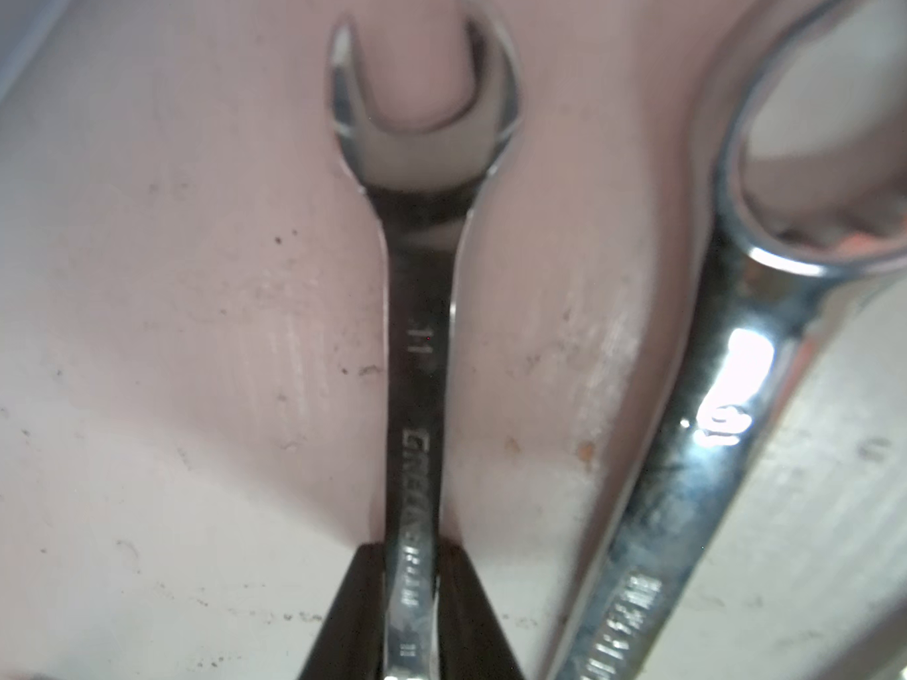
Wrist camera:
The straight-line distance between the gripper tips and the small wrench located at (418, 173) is 7.8 centimetres.
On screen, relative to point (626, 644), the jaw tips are higher.
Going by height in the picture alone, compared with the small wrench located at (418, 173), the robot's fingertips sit lower.
